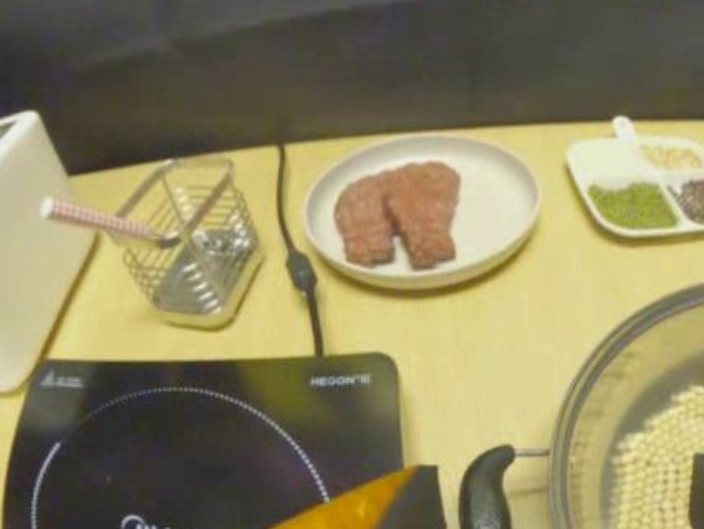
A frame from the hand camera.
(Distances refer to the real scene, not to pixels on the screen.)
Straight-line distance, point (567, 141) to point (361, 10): 28.1cm.
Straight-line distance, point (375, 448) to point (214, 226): 28.2cm.
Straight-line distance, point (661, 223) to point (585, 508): 30.5cm.
